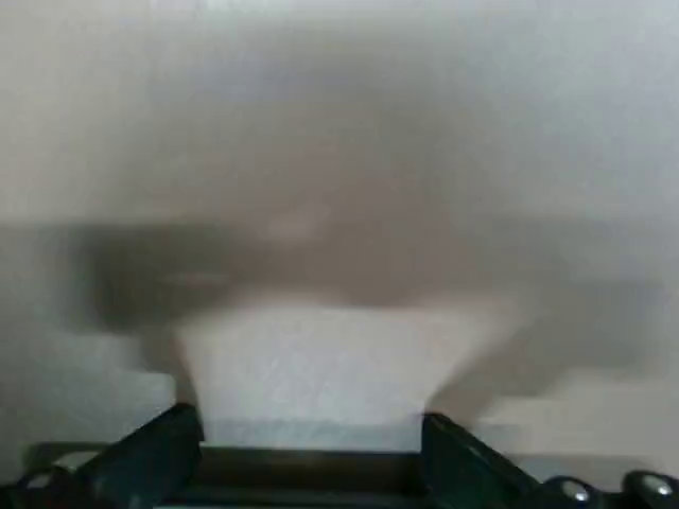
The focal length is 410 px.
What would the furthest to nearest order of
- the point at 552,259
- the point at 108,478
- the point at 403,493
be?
the point at 403,493 > the point at 552,259 > the point at 108,478

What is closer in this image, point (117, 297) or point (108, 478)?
point (108, 478)

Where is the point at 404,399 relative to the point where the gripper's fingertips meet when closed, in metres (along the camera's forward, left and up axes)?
(-0.028, -0.028, 0.007)

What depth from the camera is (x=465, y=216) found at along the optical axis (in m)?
0.11

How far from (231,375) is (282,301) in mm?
31

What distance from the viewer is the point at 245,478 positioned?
0.454ft

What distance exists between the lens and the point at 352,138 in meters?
0.10

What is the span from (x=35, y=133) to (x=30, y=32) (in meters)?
0.03

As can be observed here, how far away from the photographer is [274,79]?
10.2cm

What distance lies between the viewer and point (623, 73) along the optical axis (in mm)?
96

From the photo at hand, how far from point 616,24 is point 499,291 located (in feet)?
0.23

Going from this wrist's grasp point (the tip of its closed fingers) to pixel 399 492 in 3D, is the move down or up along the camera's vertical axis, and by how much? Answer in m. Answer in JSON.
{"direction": "down", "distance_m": 0.026}

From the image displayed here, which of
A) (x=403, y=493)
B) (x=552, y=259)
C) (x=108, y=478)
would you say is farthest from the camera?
(x=403, y=493)

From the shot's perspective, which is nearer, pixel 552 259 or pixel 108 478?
pixel 108 478

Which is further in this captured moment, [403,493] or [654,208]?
[403,493]

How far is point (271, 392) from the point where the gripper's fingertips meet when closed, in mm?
30

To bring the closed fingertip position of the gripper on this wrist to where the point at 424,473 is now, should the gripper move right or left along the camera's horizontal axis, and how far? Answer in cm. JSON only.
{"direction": "right", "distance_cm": 3.5}

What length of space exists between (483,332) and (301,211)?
0.205 ft

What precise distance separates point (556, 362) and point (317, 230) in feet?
0.26

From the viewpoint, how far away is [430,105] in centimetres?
10.1

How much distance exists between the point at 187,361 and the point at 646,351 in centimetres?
13.7

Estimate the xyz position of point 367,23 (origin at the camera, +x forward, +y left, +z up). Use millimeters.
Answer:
(95, -6, 55)

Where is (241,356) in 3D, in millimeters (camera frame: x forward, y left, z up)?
(127, 31, -30)

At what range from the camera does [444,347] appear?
121mm

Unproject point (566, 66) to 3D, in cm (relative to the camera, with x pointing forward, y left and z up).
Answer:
(9.6, -5.3, 4.6)

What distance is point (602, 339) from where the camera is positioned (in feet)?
0.38

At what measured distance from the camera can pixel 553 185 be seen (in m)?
0.10
